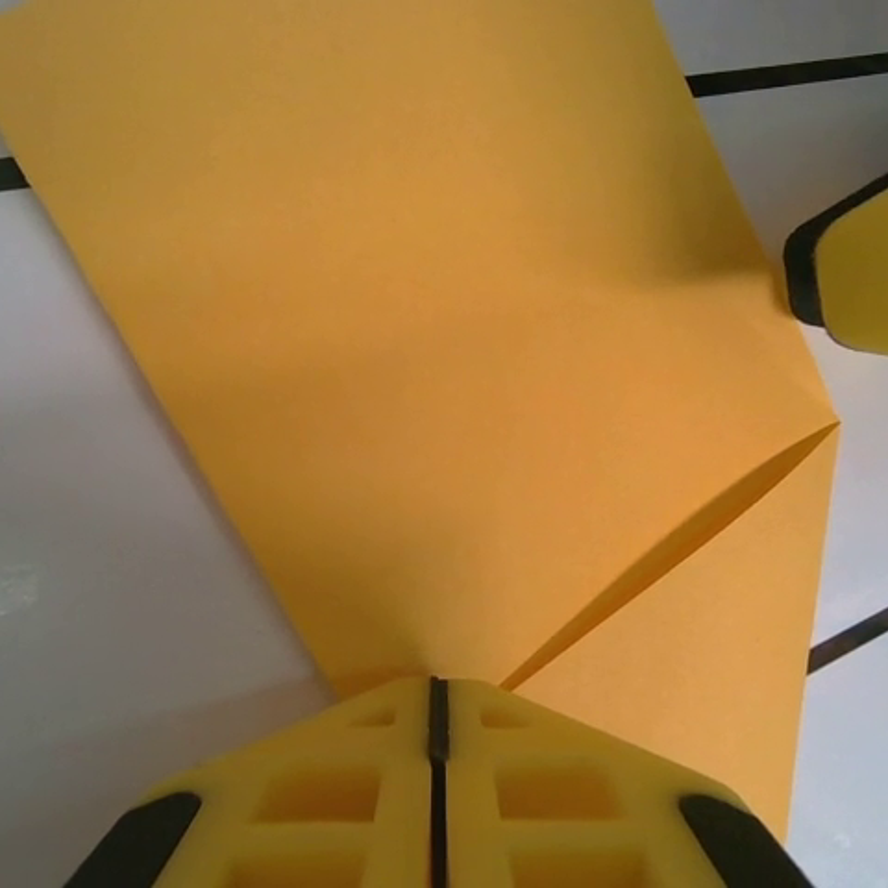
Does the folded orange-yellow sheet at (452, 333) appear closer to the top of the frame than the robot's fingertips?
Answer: Yes.
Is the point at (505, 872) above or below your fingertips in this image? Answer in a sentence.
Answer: In the image, the point at (505, 872) is below the fingertips.
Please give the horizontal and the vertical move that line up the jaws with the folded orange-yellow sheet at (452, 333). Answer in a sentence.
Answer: You'd go 0.2 cm right and 4.0 cm up.
